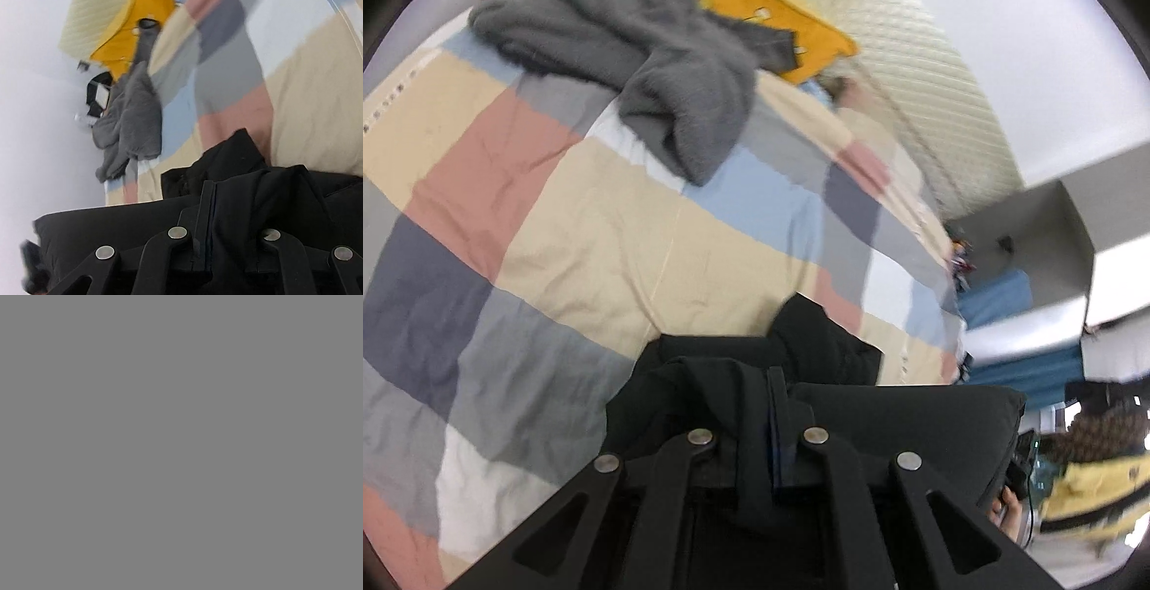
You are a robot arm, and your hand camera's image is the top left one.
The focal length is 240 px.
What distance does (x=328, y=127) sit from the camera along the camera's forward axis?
0.853 ft

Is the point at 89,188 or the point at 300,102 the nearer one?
the point at 300,102

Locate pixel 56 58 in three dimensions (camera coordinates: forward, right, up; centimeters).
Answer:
(146.5, -94.9, 61.3)

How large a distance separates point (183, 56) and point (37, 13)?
1157mm

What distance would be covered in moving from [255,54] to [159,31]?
1.900 feet

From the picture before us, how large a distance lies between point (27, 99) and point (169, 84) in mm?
1435

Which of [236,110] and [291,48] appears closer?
[291,48]

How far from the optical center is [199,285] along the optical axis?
7.5 cm

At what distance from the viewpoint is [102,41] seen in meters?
1.139

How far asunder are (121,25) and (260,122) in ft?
3.092

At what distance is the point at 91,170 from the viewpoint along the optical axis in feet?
5.404

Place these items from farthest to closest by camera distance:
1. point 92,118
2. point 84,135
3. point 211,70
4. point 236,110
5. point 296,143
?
point 84,135, point 92,118, point 211,70, point 236,110, point 296,143

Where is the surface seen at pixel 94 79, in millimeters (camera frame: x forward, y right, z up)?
(1634, -671, 494)

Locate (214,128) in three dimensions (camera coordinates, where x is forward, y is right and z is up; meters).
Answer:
(0.475, 0.068, 0.038)

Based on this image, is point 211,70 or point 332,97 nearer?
point 332,97

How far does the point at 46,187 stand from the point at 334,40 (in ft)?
5.514

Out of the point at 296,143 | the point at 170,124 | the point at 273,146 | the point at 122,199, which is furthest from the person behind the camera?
the point at 122,199

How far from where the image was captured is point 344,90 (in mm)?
243

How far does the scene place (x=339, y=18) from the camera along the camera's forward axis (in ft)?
0.821

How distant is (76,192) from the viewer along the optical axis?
4.972ft

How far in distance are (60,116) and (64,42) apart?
617mm

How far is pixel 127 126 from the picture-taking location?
29.36 inches

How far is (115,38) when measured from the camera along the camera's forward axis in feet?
3.534
